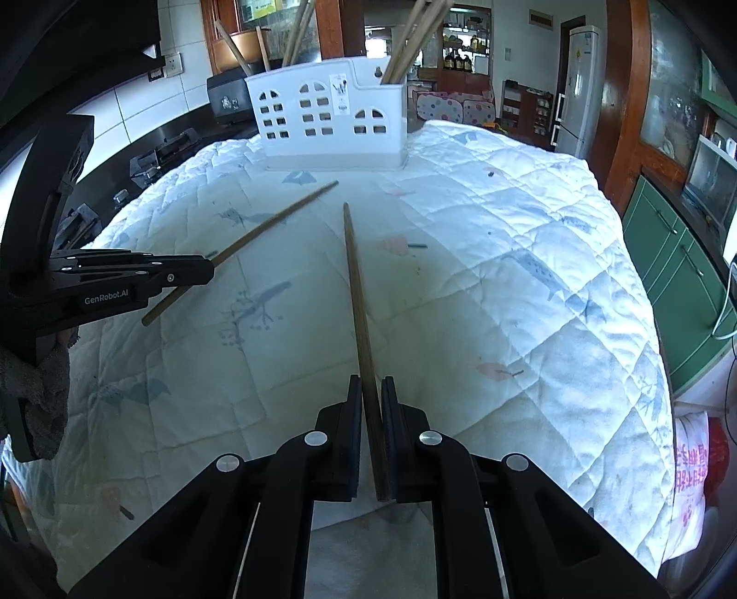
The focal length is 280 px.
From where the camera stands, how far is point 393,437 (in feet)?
0.27

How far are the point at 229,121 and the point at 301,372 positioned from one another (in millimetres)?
1100

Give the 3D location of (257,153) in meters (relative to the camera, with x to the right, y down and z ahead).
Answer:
(-0.189, -0.277, 0.407)

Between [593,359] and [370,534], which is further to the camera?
[593,359]

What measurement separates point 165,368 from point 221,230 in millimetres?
156

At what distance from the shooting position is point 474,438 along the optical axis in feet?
0.39

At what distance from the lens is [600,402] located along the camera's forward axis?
11.7cm

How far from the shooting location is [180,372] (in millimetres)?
150

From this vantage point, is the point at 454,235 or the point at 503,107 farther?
the point at 503,107

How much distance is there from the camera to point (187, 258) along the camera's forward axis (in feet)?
0.55

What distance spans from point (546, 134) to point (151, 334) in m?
4.46

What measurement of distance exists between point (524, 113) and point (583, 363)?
14.207 ft

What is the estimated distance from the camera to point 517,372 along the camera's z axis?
13.8 centimetres

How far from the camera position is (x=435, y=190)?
0.27 m

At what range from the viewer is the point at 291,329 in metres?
0.17

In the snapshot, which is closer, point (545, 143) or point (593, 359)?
point (593, 359)

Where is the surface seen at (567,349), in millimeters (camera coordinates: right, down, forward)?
(123, 22, 142)
